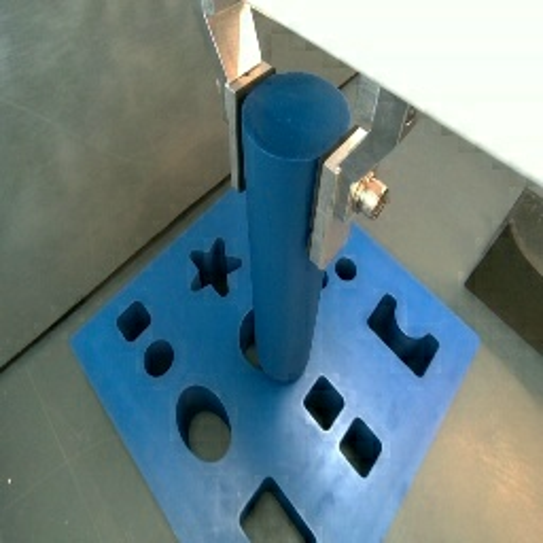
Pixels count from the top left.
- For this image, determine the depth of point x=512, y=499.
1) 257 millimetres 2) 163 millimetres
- 1)
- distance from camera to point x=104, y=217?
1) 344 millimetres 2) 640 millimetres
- 1)
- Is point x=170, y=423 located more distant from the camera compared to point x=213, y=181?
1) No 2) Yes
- 1)
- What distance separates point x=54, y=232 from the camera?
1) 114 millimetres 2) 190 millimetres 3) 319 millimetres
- 3)
